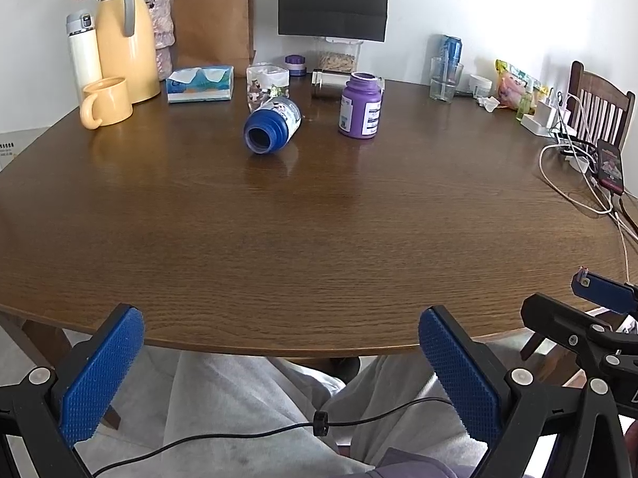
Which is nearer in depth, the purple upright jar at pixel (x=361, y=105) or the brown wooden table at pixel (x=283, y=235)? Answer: The brown wooden table
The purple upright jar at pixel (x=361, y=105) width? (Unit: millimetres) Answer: ~64 millimetres
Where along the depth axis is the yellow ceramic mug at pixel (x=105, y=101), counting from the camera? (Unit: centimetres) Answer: ~52.1 centimetres
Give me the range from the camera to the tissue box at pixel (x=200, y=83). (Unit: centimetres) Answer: ~59.5 centimetres
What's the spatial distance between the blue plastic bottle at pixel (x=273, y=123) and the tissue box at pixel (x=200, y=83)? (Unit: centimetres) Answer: ~27.2 centimetres
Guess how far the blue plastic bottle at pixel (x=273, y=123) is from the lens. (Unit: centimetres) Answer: ~41.4 centimetres
